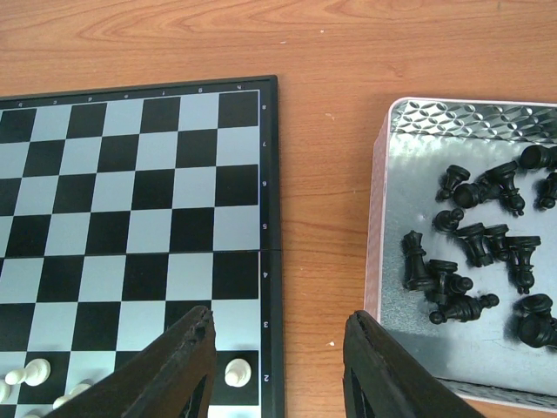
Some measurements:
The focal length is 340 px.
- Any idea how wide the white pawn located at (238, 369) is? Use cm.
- 1.6 cm
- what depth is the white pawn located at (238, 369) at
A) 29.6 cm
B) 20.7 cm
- B
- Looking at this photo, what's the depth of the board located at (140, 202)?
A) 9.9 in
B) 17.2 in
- A
